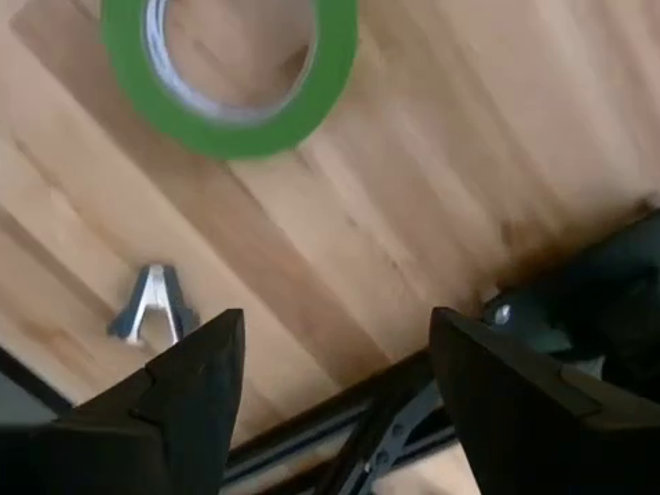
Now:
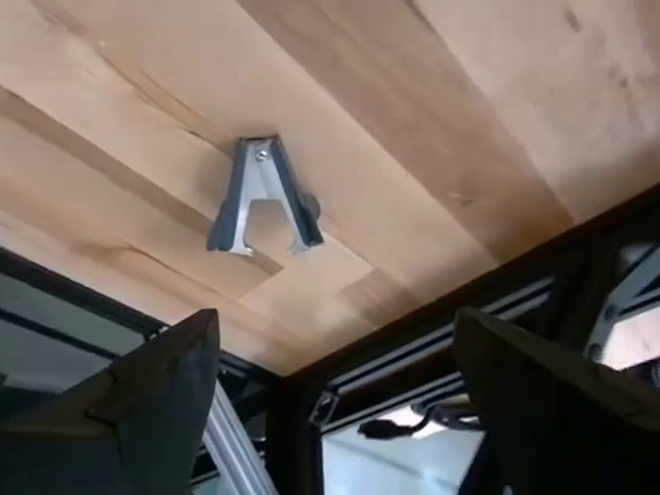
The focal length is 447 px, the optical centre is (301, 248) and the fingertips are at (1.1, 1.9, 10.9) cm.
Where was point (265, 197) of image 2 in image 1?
[155, 303]
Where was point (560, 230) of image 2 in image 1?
[382, 367]
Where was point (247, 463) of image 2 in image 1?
out of view
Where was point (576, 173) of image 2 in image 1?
[380, 323]
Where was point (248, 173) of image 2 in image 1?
[148, 286]
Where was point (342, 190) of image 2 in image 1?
[215, 309]
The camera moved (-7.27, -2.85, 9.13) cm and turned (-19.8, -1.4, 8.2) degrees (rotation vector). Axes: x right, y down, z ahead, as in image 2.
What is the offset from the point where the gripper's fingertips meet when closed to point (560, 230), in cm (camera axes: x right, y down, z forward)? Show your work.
In image 1: (382, 367)
Lens distortion: small
Corrected for the turn = (382, 367) rotated by (19.8, 1.4, -8.2) degrees = (396, 197)
Parallax in x = 396 - 560 = -164 px
Pixels from centre = 396 - 301 = 95 px
Depth = (focal length × move right - pixels from centre × move ahead) / parallax = (447 × (-7.27) - 95 × 9.13) / (-164) = (-3249.69 - 867.35) / (-164) = -4117.04 / (-164) = 25.1 cm
Right of the camera ≈ 14.7 cm
Down from the camera ≈ -1.0 cm
Offset = (right, down, depth) - fingertips = (14.7, -1.0, 25.1) - (1.1, 1.9, 10.9) = (13.6, -2.9, 14.2) cm
Would closing now pinch that exact spot? no
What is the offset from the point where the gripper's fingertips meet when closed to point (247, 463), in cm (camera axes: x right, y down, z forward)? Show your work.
In image 1: out of view, so can't triangulate
Depth by eye ≈ 29.9 cm
Right of the camera = (x - centre x) × depth / focal length = (247 - 301) × 29.9 / 447 = -3.6 cm
Down from the camera = (y - centre y) × depth / focal length = (463 - 248) × 29.9 / 447 = 14.4 cm
Offset = (right, down, depth) - fingertips = (-3.6, 14.4, 29.9) - (1.1, 1.9, 10.9) = (-4.7, 12.5, 19.0) cm
Would closing now pinch that exact spot? no
